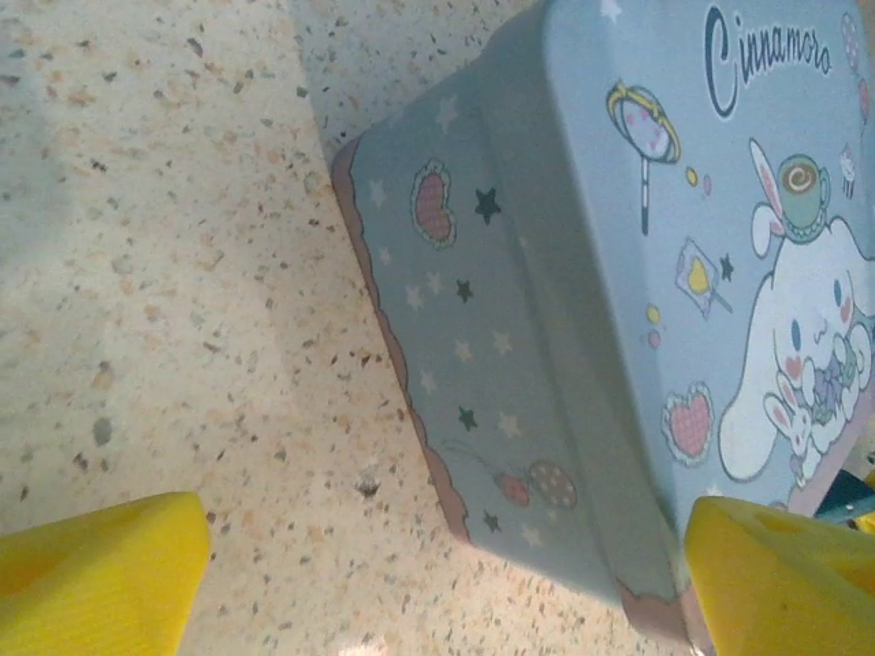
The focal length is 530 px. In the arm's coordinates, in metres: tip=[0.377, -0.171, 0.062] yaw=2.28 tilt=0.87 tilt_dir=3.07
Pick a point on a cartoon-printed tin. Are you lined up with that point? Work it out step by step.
Cartoon-printed tin: at (611, 226)
Where the gripper would land, going straight down: (316, 479)
Offset right in the picture ≈ 0.013 m
Offset up in the picture ≈ 0.050 m
Picture right, in the arm's axes = (cos(yaw), sin(yaw)) = (cos(2.28), sin(2.28)) = (-0.651, 0.759)
Picture up, in the arm's axes = (-sin(yaw), cos(yaw)) = (-0.759, -0.651)
Move = offset right × picture right + offset up × picture up = 0.013 × (-0.651, 0.759) + 0.050 × (-0.759, -0.651) = (-0.046, -0.023) m
Goal = tip + move = (0.377, -0.171) + (-0.046, -0.023) = (0.331, -0.194) m
Distance to move = √((-0.046)² + (-0.023)²) = 0.051 m
Lined up (within 0.02 m)? 0.051 ≥ 0.02, so no
